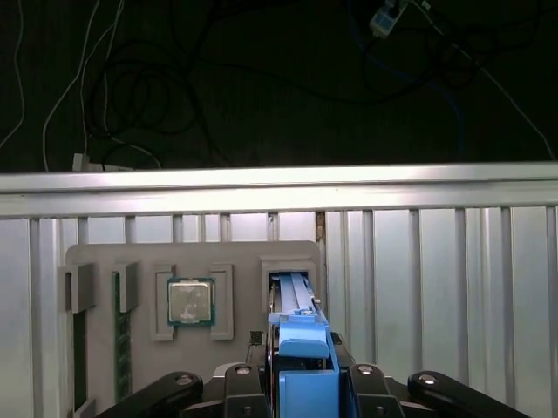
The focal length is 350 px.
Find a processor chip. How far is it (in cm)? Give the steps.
Pixel: (190, 302)
Endpoints: (190, 278), (191, 324)
Apparent size = sqrt((191 - 190)^2 + (324 - 278)^2) = 46 px
Real size ≈ 3.6 cm
Depth = focal length * real size / apparent size = 350 * 3.6 / 46 = 27.4 cm
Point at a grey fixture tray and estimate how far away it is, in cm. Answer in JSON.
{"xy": [192, 258], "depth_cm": 27.7}
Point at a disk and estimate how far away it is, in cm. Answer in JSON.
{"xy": [293, 295], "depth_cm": 19.9}
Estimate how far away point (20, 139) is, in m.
1.123
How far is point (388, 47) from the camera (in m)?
1.135
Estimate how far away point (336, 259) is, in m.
0.291
